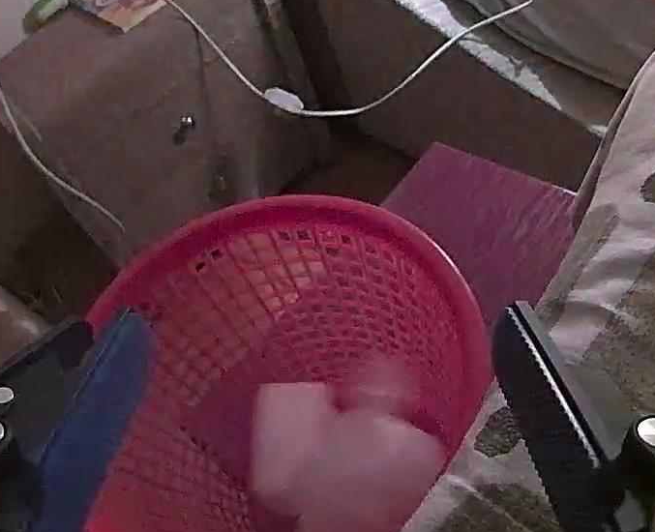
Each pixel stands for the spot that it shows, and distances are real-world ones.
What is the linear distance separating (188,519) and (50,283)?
967 millimetres

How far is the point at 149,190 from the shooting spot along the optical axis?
2.875 feet

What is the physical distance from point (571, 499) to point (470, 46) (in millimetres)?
706

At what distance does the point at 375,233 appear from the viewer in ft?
0.94

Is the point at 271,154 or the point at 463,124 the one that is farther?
the point at 271,154

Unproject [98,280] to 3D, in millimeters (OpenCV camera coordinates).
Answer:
(-440, 39, 1098)

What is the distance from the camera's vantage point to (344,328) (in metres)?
0.35

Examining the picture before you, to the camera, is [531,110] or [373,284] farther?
[531,110]

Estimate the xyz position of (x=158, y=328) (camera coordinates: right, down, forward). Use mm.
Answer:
(-94, 37, 327)

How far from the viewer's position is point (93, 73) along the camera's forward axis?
2.449 ft

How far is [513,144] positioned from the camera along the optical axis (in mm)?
758

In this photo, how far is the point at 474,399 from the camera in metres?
0.22

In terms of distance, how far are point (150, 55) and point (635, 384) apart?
0.78 metres

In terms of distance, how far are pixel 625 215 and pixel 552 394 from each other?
117 mm

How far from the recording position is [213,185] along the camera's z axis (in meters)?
0.96

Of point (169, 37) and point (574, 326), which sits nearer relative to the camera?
point (574, 326)

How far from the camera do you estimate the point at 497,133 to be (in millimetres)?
765

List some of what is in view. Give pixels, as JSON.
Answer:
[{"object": "pale blurred mass", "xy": [338, 460]}]
